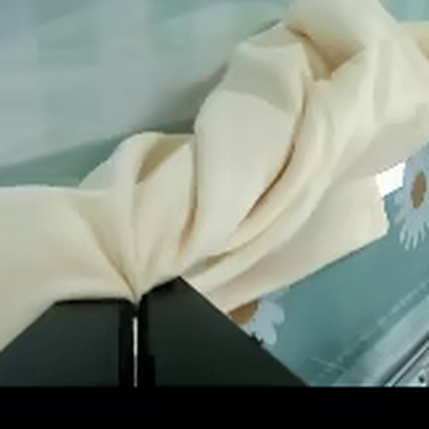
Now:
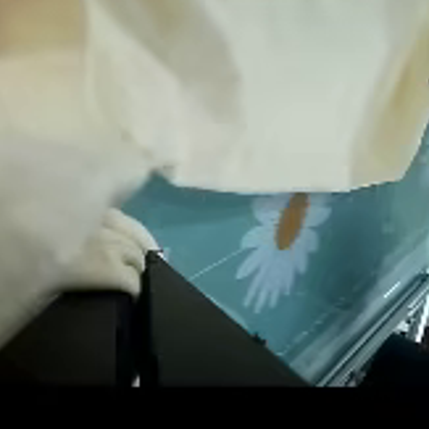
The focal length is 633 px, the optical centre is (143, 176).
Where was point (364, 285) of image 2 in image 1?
[358, 347]
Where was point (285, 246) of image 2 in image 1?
[247, 320]
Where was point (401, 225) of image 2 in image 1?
[390, 285]
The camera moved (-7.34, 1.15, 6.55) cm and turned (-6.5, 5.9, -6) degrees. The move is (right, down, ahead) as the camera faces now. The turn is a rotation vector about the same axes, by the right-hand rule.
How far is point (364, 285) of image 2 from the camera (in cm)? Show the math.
Same point in image 1: (358, 347)
Lens distortion: small
With the camera's turn undone = (358, 347) rotated by (6.5, -5.9, 6) degrees = (269, 285)
Parallax in x = 269 - 364 = -95 px
Pixels from centre = 269 - 143 = 126 px
Depth = (focal length * move right - pixels from centre * move ahead) / parallax = (633 * (-7.34) - 126 * 6.55) / (-95) = (-4646.22 - 825.3) / (-95) = -5471.52 / (-95) = 57.6 cm
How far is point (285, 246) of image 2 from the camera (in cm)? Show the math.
Same point in image 1: (247, 320)
Lens distortion: small
With the camera's turn undone = (247, 320) rotated by (6.5, -5.9, 6) degrees = (168, 251)
Parallax in x = 168 - 285 = -117 px
Pixels from centre = 168 - 143 = 25 px
Depth = (focal length * move right - pixels from centre * move ahead) / parallax = (633 * (-7.34) - 25 * 6.55) / (-117) = (-4646.22 - 163.75) / (-117) = -4809.97 / (-117) = 41.1 cm
